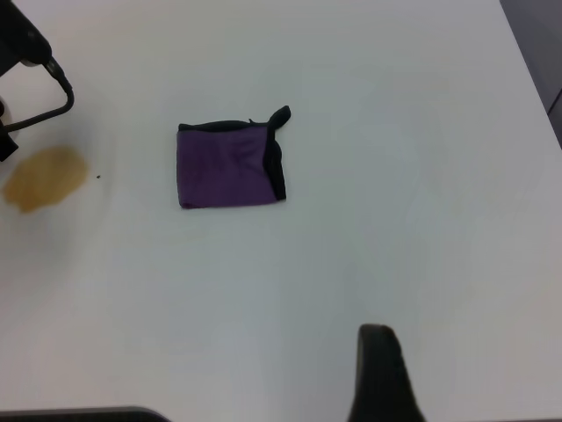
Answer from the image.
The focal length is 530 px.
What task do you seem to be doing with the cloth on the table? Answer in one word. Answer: Folding
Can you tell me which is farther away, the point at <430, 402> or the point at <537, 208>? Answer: point at <537, 208>
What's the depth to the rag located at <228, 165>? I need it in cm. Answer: 57.5
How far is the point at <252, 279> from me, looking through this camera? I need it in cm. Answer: 51.0
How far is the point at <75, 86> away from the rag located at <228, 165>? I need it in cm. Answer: 23.4
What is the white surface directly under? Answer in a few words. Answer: A purple and black cloth
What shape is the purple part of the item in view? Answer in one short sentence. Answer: It is roughly rectangular.
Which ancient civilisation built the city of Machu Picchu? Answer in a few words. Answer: The Inca civilisation
